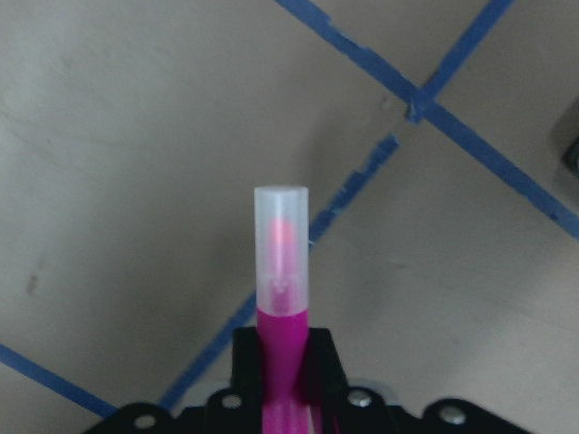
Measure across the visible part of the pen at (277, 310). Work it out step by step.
Physical span ≈ 1.4 cm
Endpoints: (258, 310), (307, 310)
Span in pixels = 307 - 258 = 49 px
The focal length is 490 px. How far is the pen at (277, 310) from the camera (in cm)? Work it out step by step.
Depth = focal length · physical span / span in pixels = 490 · 1.4 / 49 = 14.0 cm
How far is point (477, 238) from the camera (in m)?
0.260
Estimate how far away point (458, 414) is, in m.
0.103
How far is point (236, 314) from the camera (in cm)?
26.2
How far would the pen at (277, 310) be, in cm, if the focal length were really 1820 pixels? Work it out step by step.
Depth = focal length · physical span / span in pixels = 1820 · 1.4 / 49 = 52.0 cm
